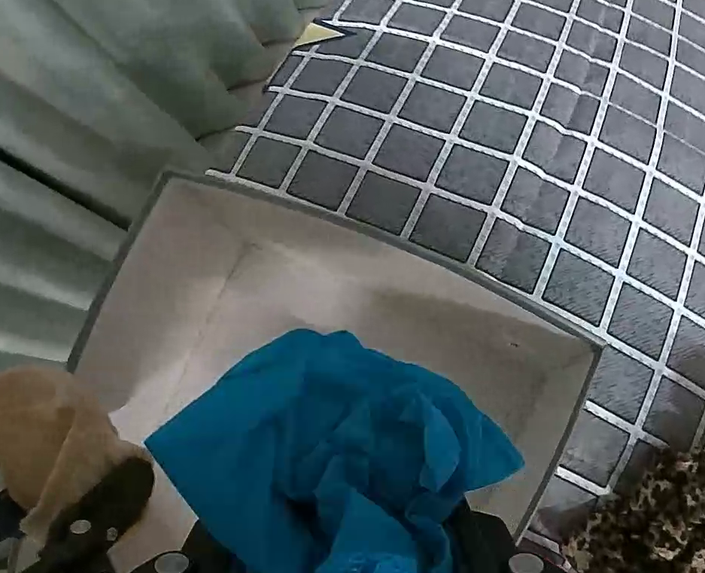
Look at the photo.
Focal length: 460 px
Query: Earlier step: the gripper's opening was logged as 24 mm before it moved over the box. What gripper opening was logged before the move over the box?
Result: The logged gripper opening was 24 mm.
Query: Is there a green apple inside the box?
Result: No, there is no green apple in the box.
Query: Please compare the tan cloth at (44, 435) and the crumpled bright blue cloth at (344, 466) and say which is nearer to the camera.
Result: The crumpled bright blue cloth.
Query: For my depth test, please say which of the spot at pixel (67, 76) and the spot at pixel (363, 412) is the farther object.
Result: The spot at pixel (67, 76).
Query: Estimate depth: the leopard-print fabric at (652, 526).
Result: 16.9 cm.
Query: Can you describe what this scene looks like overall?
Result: An open, pale box holds a crumpled blue cloth and rests by a dark grey surface patterned with a white grid. Greyish-green folded fabric hangs on the left, with a tan cloth-like item below it. A piece of leopard-print material shows in the lower right corner.
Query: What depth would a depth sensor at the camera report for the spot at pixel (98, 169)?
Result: 73.2 cm.
